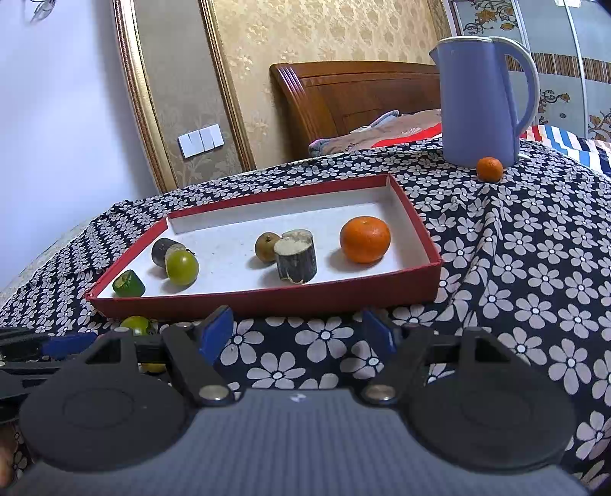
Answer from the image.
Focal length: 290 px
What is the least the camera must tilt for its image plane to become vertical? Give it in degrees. about 30 degrees
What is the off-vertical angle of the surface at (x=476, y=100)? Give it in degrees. about 7 degrees
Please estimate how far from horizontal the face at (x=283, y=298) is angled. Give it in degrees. about 86 degrees
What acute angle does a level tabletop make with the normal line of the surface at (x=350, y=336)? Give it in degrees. about 90 degrees
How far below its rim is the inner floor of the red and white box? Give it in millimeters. about 31 mm
